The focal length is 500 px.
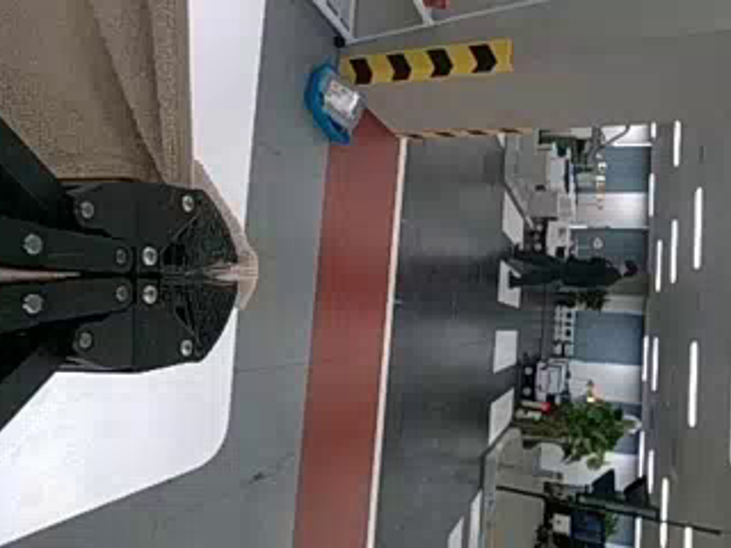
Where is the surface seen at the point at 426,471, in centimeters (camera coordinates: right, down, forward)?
(48.4, 157.0, 391.2)

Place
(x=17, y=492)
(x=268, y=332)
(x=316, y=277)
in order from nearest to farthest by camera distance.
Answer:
(x=17, y=492), (x=268, y=332), (x=316, y=277)

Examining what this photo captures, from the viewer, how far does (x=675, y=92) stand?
2079 mm

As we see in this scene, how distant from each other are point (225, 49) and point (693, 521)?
8572 millimetres

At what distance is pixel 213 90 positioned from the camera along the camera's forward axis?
1.634 ft

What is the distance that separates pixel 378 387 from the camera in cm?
298.0

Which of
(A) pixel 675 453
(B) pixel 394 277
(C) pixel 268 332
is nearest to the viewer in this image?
(C) pixel 268 332

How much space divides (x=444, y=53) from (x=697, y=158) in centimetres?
759.4

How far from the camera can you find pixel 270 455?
198.5 cm

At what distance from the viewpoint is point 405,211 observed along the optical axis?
3.277 m

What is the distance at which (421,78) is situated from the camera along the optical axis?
2206 millimetres

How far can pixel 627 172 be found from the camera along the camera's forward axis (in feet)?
39.615

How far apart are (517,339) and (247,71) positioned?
26.678 feet

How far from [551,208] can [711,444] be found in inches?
164.61

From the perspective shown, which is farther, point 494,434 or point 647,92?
point 494,434

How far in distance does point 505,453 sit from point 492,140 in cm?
438.4

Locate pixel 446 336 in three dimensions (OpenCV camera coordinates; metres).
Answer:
(0.707, 0.545, 4.271)

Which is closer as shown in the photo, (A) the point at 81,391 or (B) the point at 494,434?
(A) the point at 81,391

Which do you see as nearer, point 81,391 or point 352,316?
point 81,391

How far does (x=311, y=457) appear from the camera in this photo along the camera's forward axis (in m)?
2.293

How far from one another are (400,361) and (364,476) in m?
0.787

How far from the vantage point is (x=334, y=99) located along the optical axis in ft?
6.987

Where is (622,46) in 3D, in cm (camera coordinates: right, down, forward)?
(97.8, -86.6, 180.4)
